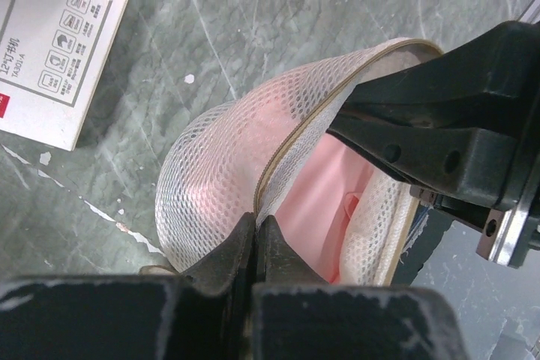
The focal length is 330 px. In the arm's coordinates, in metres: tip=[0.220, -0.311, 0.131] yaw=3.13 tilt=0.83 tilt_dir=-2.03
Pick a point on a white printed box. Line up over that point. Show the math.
White printed box: at (40, 59)
Spot straight below the gripper: (200, 181)
Error right in the picture ≈ -0.095 m
Error up in the picture ≈ 0.078 m
Picture right, in the arm's axes = (cos(yaw), sin(yaw)) = (cos(3.13), sin(3.13)) = (-1.000, 0.012)
Picture up, in the arm's axes = (-sin(yaw), cos(yaw)) = (-0.012, -1.000)
Move = error right * picture right + error up * picture up = -0.095 * (-1.000, 0.012) + 0.078 * (-0.012, -1.000) = (0.094, -0.079) m
Goal = tip + move = (0.220, -0.311) + (0.094, -0.079) = (0.314, -0.390) m
Length of the move = sqrt(0.094^2 + (-0.079)^2) = 0.123 m
Lined up before moving (within 0.02 m)? 0.123 >= 0.02, so no
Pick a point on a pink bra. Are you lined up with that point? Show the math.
Pink bra: at (325, 202)
Spot straight below the gripper: (200, 181)
Error right in the picture ≈ 0.075 m
Error up in the picture ≈ -0.010 m
Picture right, in the arm's axes = (cos(yaw), sin(yaw)) = (cos(3.13), sin(3.13)) = (-1.000, 0.012)
Picture up, in the arm's axes = (-sin(yaw), cos(yaw)) = (-0.012, -1.000)
Move = error right * picture right + error up * picture up = 0.075 * (-1.000, 0.012) + (-0.010) * (-0.012, -1.000) = (-0.075, 0.011) m
Goal = tip + move = (0.220, -0.311) + (-0.075, 0.011) = (0.145, -0.300) m
Length of the move = sqrt((-0.075)^2 + 0.011^2) = 0.076 m
Lined up (within 0.02 m)? 0.076 >= 0.02, so no
